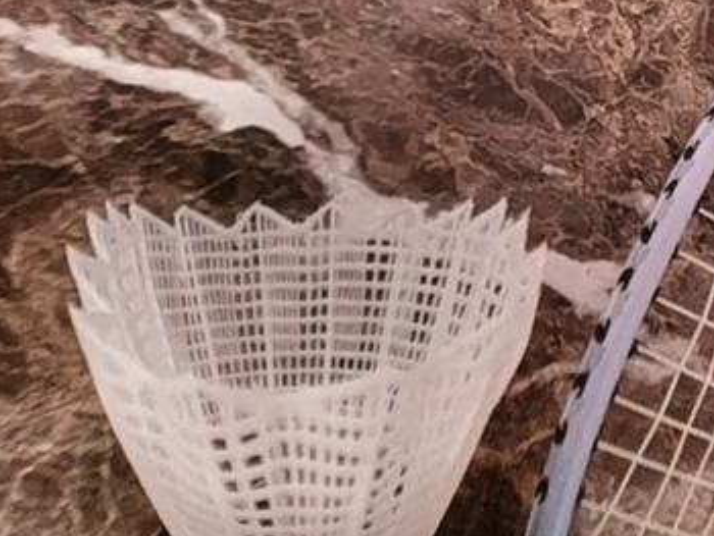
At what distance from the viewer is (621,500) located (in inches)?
4.86

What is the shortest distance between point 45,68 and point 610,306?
0.374 feet

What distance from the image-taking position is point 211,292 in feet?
0.333

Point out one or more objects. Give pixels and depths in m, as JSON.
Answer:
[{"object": "shuttlecock", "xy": [302, 410], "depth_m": 0.058}]

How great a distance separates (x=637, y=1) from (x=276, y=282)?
9.4 centimetres

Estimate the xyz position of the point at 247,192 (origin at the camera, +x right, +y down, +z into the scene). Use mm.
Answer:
(-19, -13, 121)

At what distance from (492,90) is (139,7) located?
0.069 meters

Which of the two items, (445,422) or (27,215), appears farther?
(27,215)

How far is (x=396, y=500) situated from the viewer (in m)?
0.065

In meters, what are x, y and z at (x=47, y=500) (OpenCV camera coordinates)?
(-0.056, 0.044, 0.116)

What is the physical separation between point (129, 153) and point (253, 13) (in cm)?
3.5

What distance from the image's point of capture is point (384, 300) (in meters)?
0.101

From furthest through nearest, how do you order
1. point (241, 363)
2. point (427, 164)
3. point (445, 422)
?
point (427, 164) > point (241, 363) > point (445, 422)

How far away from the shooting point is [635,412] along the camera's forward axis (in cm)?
12.5

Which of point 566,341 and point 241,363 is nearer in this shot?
point 241,363

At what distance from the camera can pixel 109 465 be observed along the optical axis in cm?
11.7

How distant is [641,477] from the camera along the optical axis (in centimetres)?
12.4

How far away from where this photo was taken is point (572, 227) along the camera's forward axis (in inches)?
4.96
